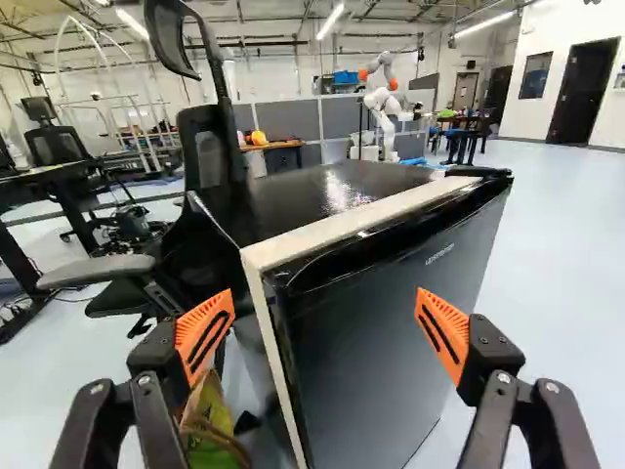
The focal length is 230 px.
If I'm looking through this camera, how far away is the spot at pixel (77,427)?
Somewhere near 0.083 metres.
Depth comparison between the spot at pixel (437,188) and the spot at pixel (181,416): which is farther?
The spot at pixel (181,416).
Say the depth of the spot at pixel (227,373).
Close to 0.946 metres.
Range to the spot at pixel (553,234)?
1.837 metres.
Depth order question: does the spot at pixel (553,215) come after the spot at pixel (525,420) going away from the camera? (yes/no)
Yes.
